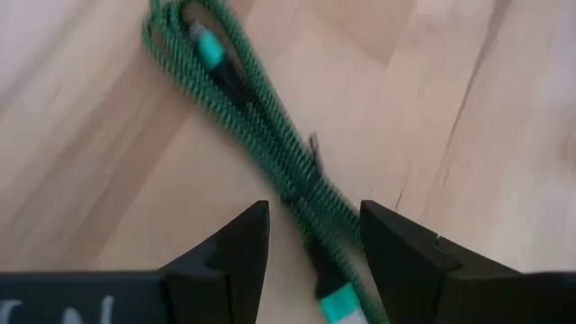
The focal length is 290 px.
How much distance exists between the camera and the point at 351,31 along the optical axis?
0.449ft

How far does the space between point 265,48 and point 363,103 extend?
0.165 feet

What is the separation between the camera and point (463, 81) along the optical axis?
0.508ft

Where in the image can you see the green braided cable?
(261, 135)

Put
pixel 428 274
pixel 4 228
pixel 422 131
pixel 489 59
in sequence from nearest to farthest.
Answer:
pixel 428 274, pixel 4 228, pixel 422 131, pixel 489 59

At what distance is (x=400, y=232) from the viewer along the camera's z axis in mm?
78

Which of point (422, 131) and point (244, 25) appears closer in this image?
point (244, 25)

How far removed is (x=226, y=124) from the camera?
0.108m

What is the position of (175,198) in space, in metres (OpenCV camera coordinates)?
(-0.042, 0.012, 0.105)

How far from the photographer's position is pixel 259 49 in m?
0.122

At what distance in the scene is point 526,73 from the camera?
171mm

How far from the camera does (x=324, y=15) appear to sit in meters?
0.133

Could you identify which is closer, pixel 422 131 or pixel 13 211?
pixel 13 211

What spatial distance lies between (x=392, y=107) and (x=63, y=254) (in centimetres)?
14.2

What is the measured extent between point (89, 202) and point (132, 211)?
1.4cm

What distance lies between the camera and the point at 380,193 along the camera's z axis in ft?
0.430

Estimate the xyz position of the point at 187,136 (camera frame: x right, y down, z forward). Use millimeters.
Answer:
(-39, -11, 109)
